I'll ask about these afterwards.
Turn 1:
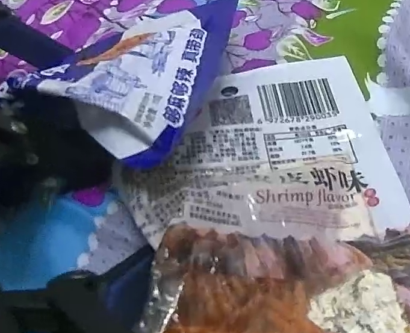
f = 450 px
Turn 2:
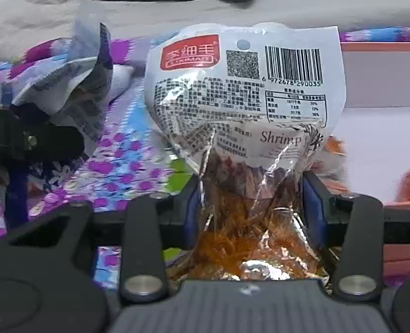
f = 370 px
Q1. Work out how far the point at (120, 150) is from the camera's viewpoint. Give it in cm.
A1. 56.9

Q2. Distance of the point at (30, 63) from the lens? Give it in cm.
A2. 76.6

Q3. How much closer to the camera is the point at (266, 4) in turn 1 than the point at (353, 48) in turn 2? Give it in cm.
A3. 22.6

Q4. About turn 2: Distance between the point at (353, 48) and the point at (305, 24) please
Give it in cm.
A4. 24.4

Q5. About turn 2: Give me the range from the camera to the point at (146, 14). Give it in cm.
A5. 82.6

